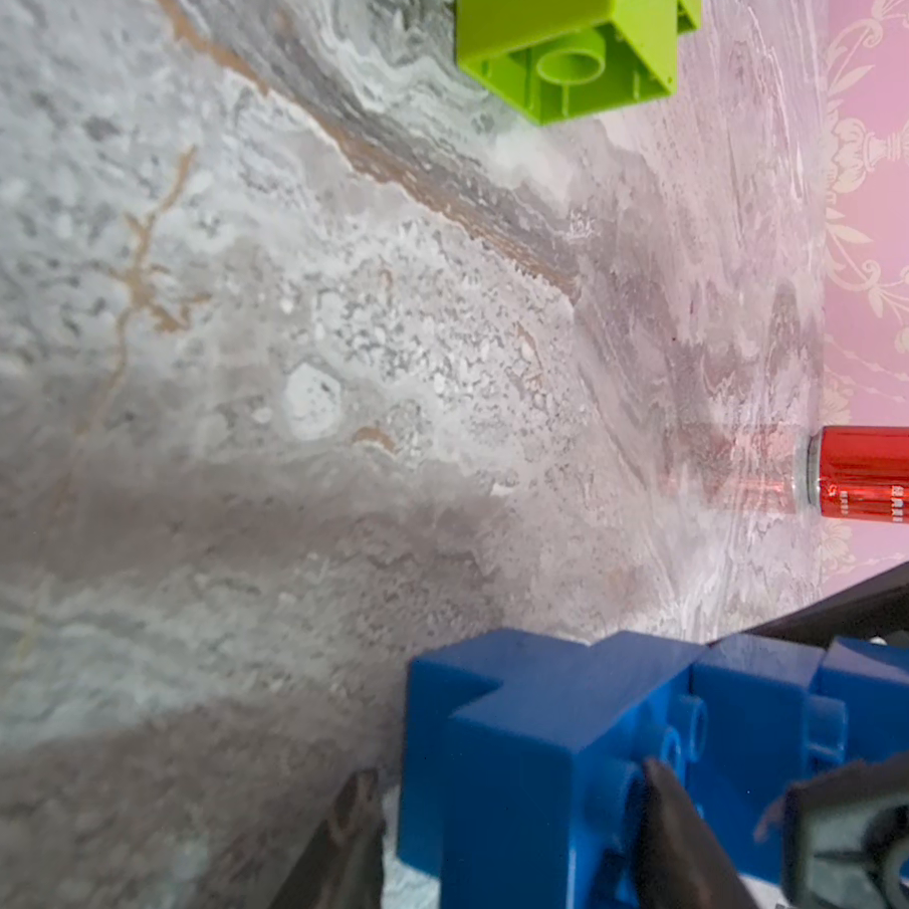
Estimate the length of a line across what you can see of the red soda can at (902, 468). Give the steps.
Actual span: about 6.2 cm
Edge pixels: (901, 522), (903, 428)
Span in pixels = sqrt((903 - 901)^2 + (522 - 428)^2) = 94 px
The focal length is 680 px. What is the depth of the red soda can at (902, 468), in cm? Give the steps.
Depth = focal length * actual span / span in pixels = 680 * 6.2 / 94 = 44.9 cm
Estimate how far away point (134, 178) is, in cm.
7.4
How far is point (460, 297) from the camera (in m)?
0.127
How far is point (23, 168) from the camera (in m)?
0.065
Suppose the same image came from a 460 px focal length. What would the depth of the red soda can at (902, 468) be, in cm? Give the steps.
Depth = focal length * actual span / span in pixels = 460 * 6.2 / 94 = 30.3 cm
